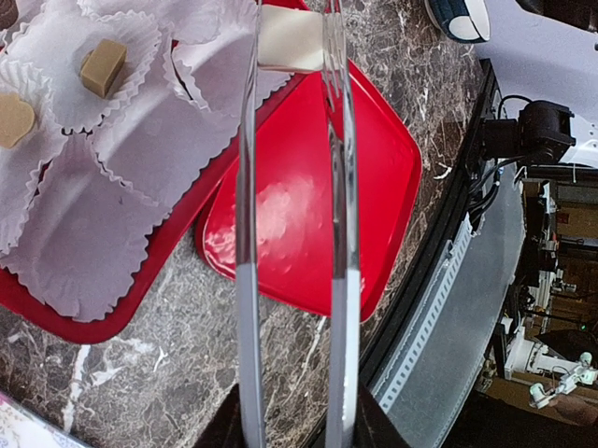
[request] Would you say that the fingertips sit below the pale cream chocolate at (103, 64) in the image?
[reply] Yes.
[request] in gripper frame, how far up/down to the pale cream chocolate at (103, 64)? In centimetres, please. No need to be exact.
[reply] Shift 11 cm up.
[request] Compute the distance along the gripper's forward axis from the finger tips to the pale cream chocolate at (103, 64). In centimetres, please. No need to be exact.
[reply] 7 cm more.
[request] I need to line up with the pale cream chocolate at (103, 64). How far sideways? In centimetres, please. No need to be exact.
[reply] 9 cm to the left.
